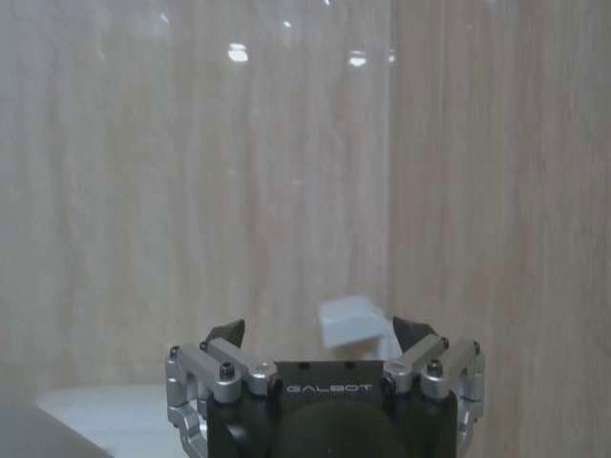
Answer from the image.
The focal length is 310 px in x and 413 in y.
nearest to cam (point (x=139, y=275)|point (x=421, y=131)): point (x=421, y=131)
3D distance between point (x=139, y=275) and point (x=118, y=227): 8.7 cm
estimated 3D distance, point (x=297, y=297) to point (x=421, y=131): 35.5 cm
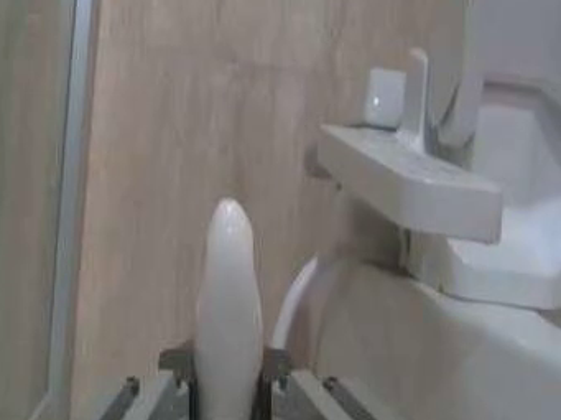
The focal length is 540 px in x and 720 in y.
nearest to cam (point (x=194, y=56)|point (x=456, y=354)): point (x=456, y=354)
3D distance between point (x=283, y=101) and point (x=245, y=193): 12.0 cm
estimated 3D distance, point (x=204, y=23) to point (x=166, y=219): 23.0 cm
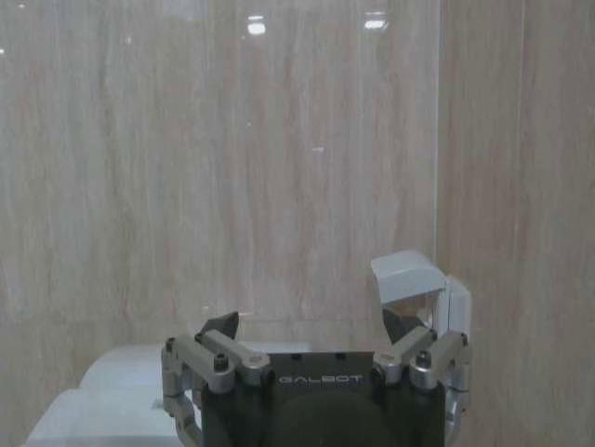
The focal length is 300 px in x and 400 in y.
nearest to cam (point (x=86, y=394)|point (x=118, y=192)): point (x=86, y=394)
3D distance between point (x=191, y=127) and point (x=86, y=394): 40.7 cm
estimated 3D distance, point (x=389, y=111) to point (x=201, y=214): 42.9 cm
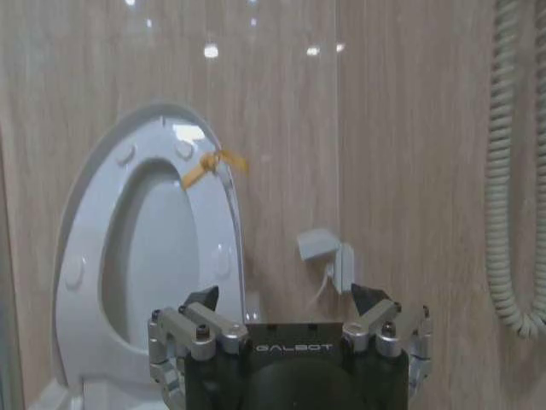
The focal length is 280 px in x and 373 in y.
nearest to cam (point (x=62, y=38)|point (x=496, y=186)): point (x=496, y=186)
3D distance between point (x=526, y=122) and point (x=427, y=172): 17.1 cm
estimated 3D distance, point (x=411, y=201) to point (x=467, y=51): 19.0 cm
